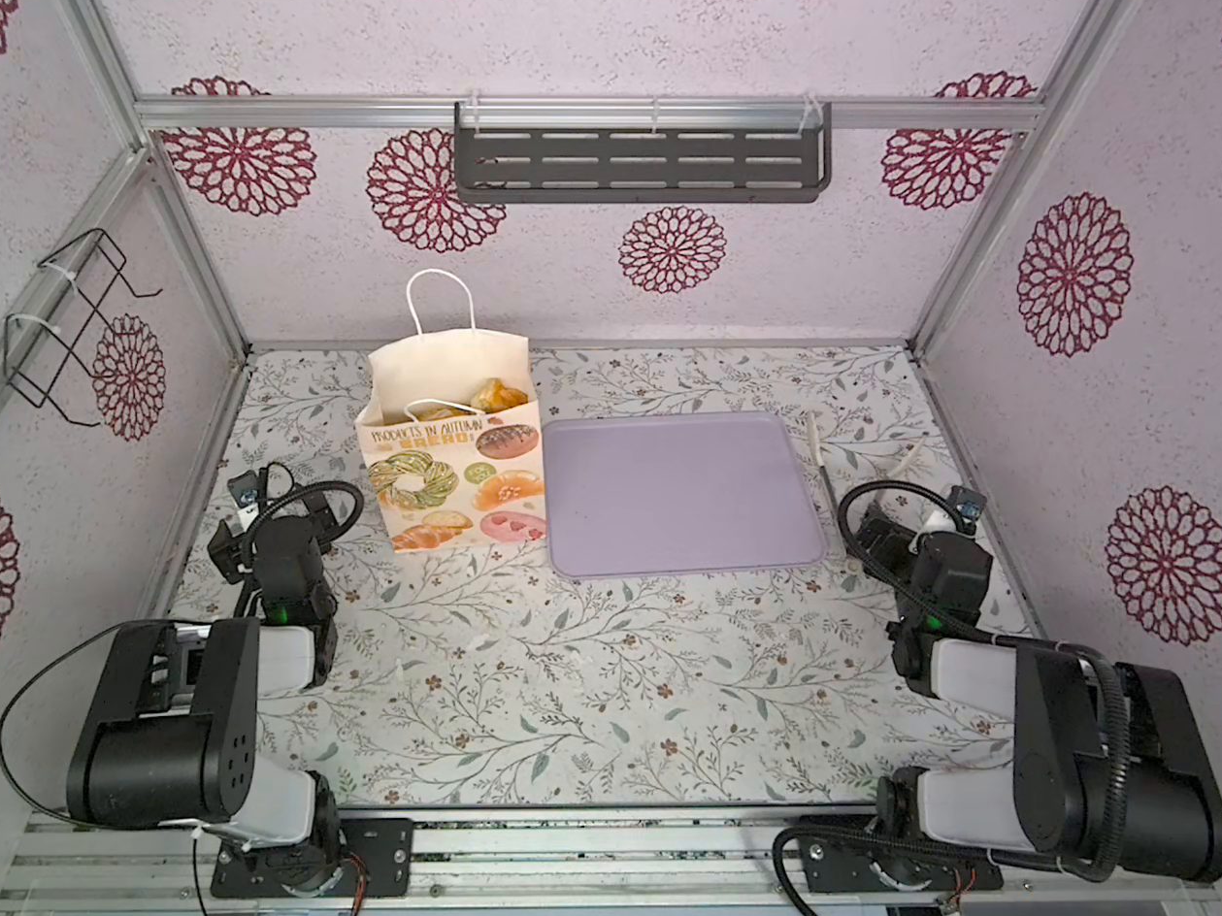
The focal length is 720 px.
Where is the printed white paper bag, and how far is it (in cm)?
(452, 441), 83.0 cm
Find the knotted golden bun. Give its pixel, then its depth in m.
(493, 397), 0.900 m
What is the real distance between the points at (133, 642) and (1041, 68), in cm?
117.3
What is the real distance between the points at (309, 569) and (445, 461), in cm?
20.5
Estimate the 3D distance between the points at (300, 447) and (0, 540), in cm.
41.3
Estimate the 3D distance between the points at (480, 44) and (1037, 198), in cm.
78.6
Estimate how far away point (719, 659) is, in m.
0.90
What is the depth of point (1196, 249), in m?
0.76
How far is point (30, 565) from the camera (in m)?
0.79
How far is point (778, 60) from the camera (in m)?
0.91
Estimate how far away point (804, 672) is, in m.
0.89
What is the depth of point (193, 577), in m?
0.97
